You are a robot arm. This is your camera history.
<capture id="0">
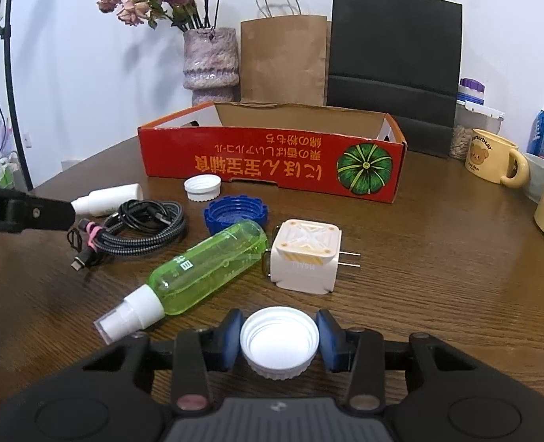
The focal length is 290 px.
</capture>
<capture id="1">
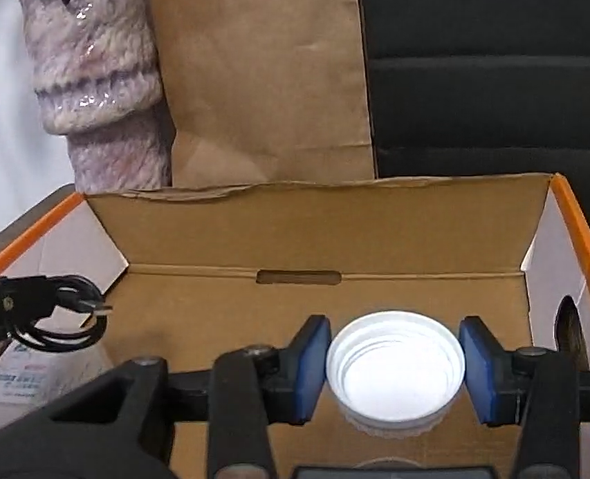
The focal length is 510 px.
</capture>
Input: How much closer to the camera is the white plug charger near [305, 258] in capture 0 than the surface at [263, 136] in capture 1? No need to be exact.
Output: 241 mm
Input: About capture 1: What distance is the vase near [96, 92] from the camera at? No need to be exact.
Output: about 416 mm
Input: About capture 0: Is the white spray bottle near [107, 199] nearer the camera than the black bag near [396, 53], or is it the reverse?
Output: the white spray bottle
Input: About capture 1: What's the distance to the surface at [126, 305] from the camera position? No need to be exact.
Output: about 345 mm
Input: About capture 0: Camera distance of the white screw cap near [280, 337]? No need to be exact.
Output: about 122 mm
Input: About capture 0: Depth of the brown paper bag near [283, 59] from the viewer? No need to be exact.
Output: about 563 mm
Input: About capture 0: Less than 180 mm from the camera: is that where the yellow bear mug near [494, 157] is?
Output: no
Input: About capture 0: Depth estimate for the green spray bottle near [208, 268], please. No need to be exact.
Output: about 173 mm
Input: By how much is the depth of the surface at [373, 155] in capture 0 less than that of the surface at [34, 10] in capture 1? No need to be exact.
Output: 97 mm
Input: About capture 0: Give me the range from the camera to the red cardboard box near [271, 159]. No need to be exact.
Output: about 318 mm
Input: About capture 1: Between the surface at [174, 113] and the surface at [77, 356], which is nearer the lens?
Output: the surface at [77, 356]
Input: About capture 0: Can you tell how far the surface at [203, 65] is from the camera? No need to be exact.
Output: about 566 mm
